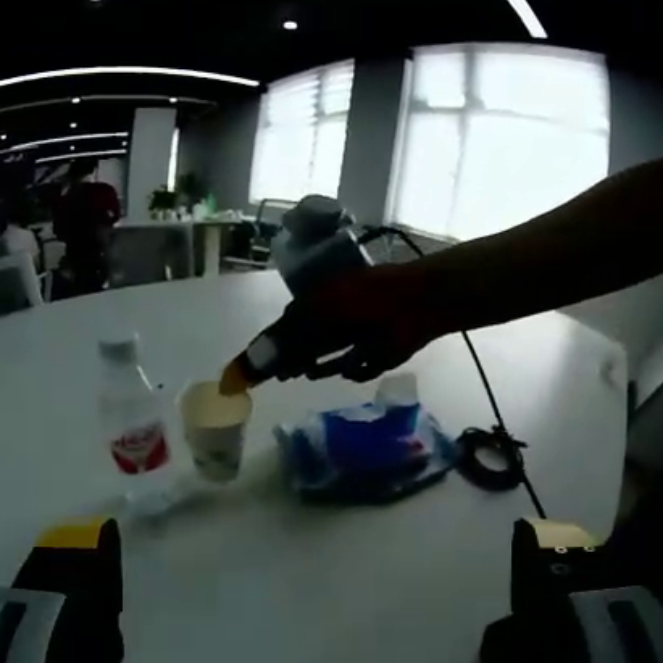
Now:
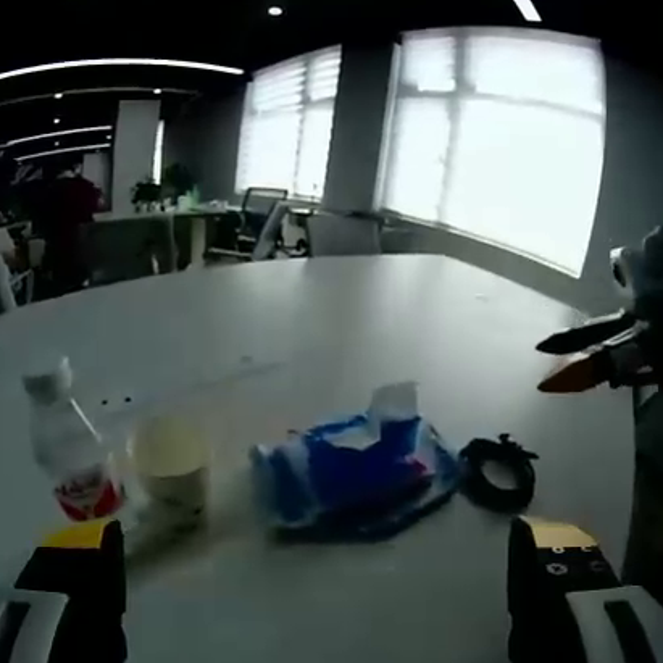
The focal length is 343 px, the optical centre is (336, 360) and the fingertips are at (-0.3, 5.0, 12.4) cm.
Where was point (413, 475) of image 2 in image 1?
[414, 453]
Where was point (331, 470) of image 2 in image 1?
[345, 442]
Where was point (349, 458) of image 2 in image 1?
[360, 431]
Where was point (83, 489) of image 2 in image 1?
[139, 441]
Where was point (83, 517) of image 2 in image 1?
[133, 469]
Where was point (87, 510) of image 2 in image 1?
[139, 462]
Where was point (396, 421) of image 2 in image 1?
[399, 406]
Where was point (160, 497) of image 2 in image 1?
[202, 453]
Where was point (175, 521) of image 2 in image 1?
[206, 484]
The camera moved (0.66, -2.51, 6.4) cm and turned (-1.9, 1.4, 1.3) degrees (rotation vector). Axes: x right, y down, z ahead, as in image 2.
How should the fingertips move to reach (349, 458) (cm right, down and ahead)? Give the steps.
In image 1: (360, 431)
Lens distortion: small
Without the rotation = (360, 431) rotated by (1.9, -1.4, -1.3) degrees = (353, 419)
Disparity in y = 419 - 458 = -39 px
Pixels from centre = 419 - 360 = 59 px
Depth = (focal length * move down - pixels from centre * move ahead) / disparity = (343 * (-2.51) - 59 * 6.4) / (-39) = (-860.93 - 377.6) / (-39) = -1238.53 / (-39) = 31.8 cm
Right of the camera ~ 1.3 cm
Down from the camera ~ 9.3 cm
Offset = (right, down, depth) - fingertips = (1.3, 9.3, 31.8) - (-0.3, 5.0, 12.4) = (1.6, 4.3, 19.4) cm
Between the fingers? no
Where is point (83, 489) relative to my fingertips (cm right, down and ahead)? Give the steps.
In image 1: (139, 441)
Lens distortion: too large to triangulate
Depth ~ 17.8 cm
Right of the camera ~ -17.7 cm
Down from the camera ~ 9.0 cm
Offset = (right, down, depth) - fingertips = (-17.7, 9.0, 17.8) - (-0.3, 5.0, 12.4) = (-17.4, 4.0, 5.4) cm
Between the fingers? no
